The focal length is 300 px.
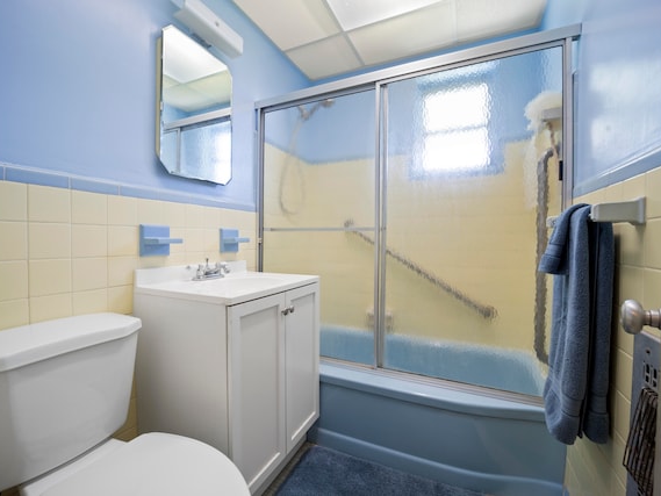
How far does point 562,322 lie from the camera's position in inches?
37.6

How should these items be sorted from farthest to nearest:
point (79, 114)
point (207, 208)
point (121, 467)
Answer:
1. point (207, 208)
2. point (79, 114)
3. point (121, 467)

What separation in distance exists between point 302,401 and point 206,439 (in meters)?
0.48

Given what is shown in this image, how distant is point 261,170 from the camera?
1.93 m

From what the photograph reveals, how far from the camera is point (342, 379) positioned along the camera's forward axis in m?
1.50

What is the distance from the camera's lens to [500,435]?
128cm

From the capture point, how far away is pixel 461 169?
1.51 metres

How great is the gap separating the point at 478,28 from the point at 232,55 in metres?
1.55

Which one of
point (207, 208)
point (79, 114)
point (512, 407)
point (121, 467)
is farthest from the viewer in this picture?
point (207, 208)

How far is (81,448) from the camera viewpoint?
32.2 inches

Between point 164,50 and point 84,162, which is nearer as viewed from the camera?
point 84,162

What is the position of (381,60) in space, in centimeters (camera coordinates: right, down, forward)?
(38, -142, 229)

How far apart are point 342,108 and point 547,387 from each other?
166 centimetres

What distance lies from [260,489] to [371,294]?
1.01m

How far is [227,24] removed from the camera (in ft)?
5.29

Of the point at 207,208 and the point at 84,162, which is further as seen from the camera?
the point at 207,208

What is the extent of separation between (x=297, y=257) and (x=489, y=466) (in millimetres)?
1393

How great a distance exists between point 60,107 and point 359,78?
136cm

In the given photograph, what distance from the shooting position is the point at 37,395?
71 centimetres

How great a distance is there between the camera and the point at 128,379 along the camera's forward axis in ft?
3.06

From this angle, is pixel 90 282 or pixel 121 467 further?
pixel 90 282

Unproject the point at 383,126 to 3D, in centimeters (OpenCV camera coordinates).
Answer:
(29, -67, 165)

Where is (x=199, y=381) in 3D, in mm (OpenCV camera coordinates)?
(-439, 443, 976)
